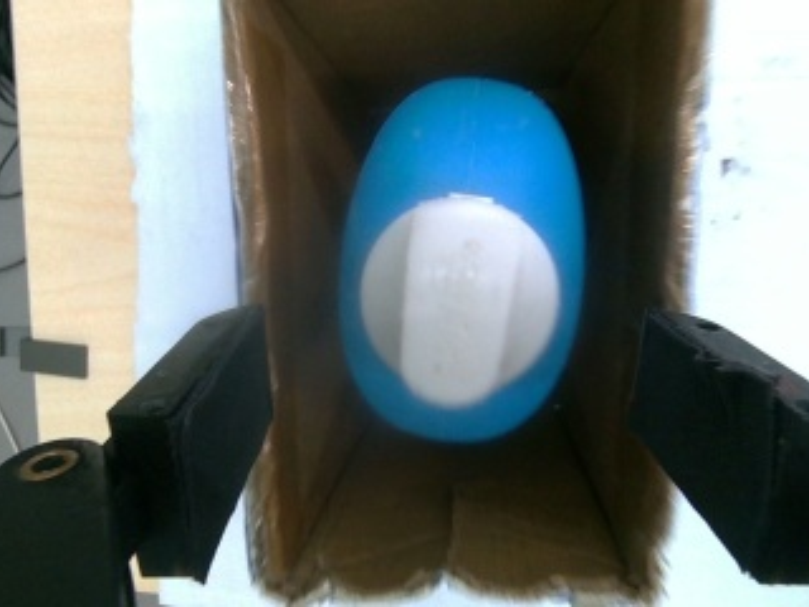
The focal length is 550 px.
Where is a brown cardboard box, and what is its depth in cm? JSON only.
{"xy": [552, 517], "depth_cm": 14.7}
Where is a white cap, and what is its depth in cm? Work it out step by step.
Position in the image: (461, 284)
Edges: (389, 227), (526, 365)
Span in pixels = sqrt((526 - 389)**2 + (365 - 227)**2) = 194 px
Real span ~ 3.5 cm
Distance from the camera = focal length * real span / span in pixels = 550 * 3.5 / 194 = 9.9 cm
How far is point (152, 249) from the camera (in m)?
0.305
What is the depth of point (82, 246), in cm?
32.7
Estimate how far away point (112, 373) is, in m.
0.334
